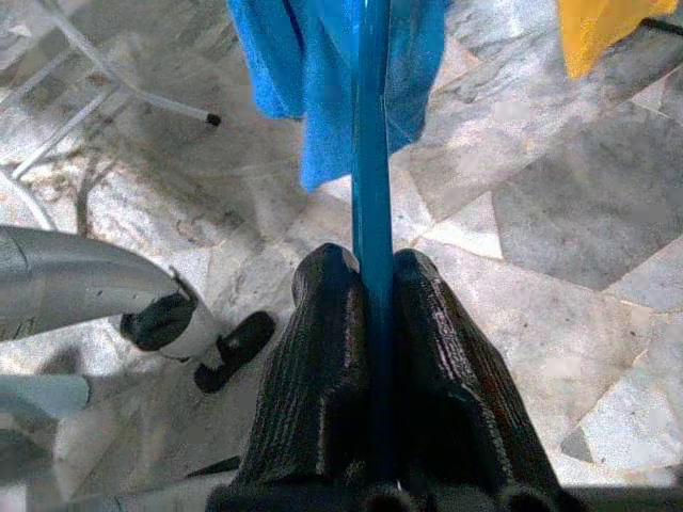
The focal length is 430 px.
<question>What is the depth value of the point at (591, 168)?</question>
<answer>In this image, the depth of the point at (591, 168) is roughly 91.0 cm.</answer>
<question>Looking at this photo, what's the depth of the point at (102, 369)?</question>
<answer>Measured from the camera, the point at (102, 369) is 87.7 cm away.</answer>
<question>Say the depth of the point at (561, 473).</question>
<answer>Relative to the camera, the point at (561, 473) sits at a depth of 69.9 cm.</answer>
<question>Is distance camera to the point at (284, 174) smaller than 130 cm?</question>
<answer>yes</answer>
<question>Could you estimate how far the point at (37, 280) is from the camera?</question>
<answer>Looking through the camera, the point at (37, 280) is about 36.6 cm away.</answer>
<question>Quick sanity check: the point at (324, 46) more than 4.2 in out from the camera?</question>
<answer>yes</answer>
